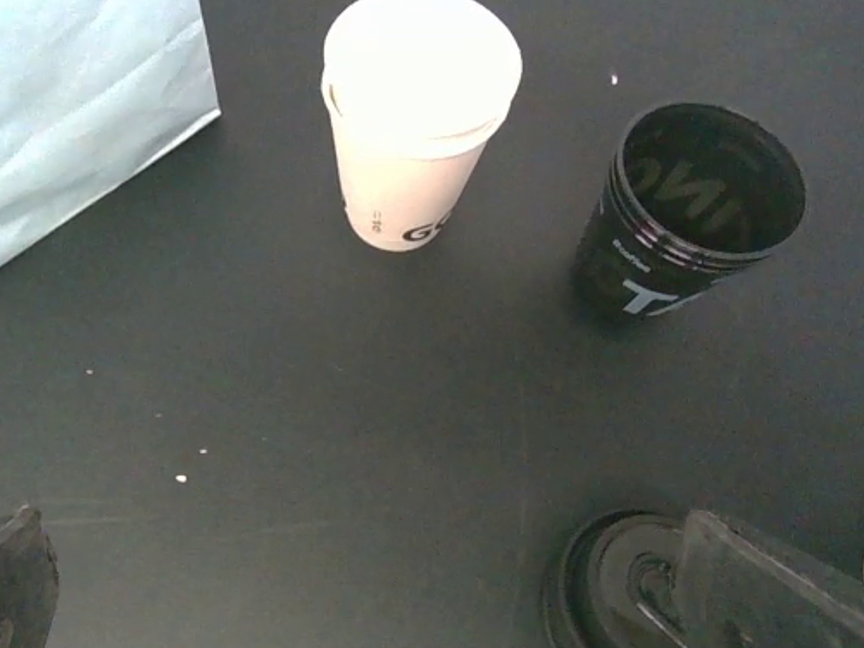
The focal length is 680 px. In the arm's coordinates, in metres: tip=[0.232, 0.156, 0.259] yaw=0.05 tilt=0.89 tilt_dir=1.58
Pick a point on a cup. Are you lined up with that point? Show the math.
Cup: pixel (702, 197)
Spot straight below the gripper: (336, 607)
Gap right in the image ≈ 0.194 m
Gap up in the image ≈ 0.203 m
Image right, in the arm's axes = (cos(yaw), sin(yaw)) = (cos(0.05), sin(0.05)) = (0.999, 0.050)
Image up, in the arm's axes = (-sin(yaw), cos(yaw)) = (-0.050, 0.999)
Move = gap right * image right + gap up * image up = 0.194 * (0.999, 0.050) + 0.203 * (-0.050, 0.999) = (0.184, 0.212) m
Goal = tip + move = (0.232, 0.156) + (0.184, 0.212) = (0.416, 0.368) m
Length of the move = sqrt(0.184^2 + 0.212^2) = 0.281 m
Lined up (within 0.02 m)? 0.281 >= 0.02, so no
